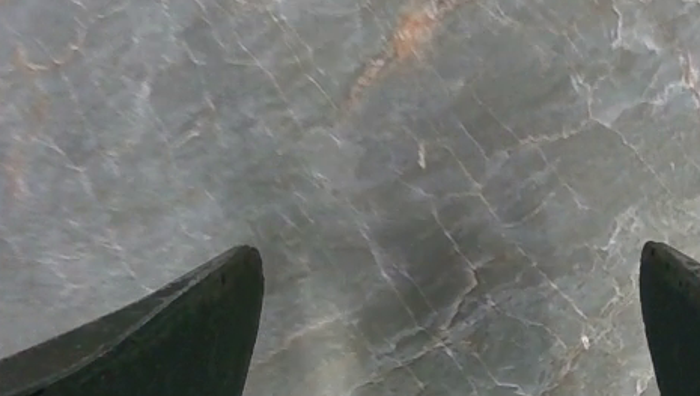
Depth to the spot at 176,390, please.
111 mm.
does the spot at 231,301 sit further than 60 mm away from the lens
Yes.
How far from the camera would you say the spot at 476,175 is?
188 mm.
